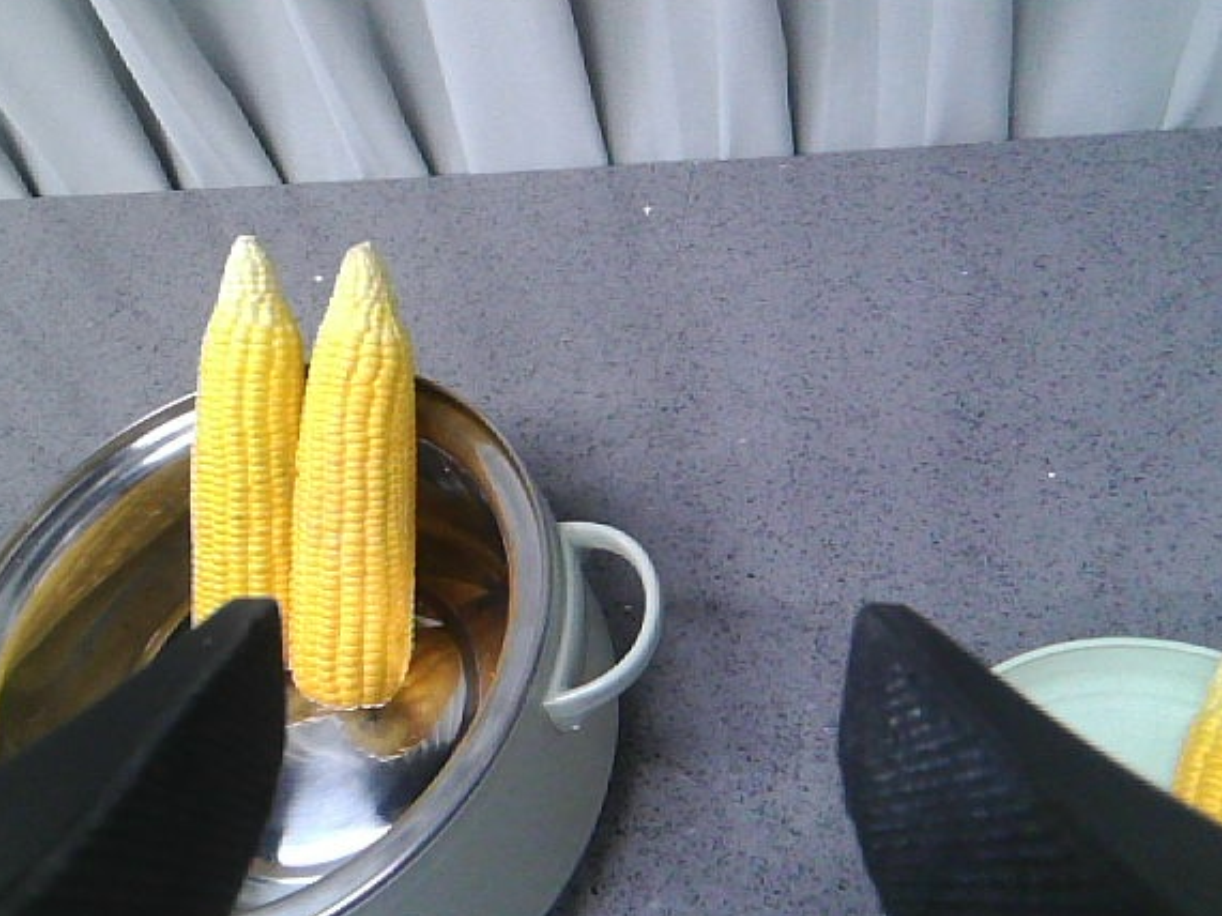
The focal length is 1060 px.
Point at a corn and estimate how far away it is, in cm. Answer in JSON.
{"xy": [356, 441], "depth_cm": 39.8}
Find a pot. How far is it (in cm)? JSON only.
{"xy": [429, 831], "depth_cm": 32.0}
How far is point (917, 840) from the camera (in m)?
0.100
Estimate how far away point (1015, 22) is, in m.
0.607
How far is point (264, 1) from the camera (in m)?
0.681
